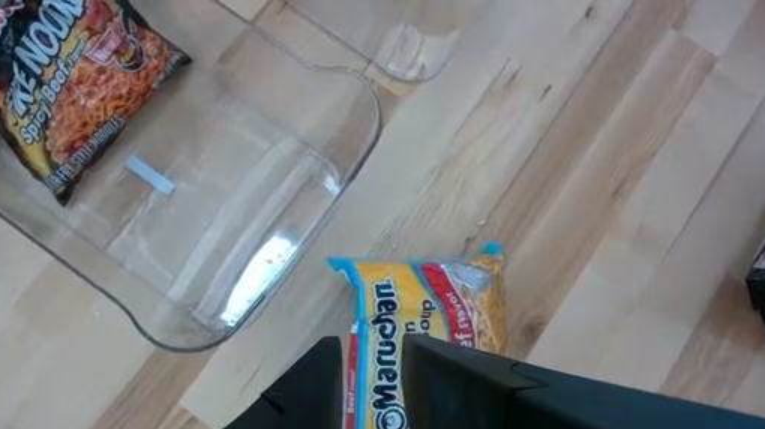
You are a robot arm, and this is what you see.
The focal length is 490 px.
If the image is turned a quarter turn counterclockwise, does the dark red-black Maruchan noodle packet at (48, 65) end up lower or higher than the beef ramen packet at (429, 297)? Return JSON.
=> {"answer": "lower"}
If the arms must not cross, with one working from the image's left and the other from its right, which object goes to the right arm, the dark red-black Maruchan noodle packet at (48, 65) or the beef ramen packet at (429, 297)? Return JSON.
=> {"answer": "the beef ramen packet"}
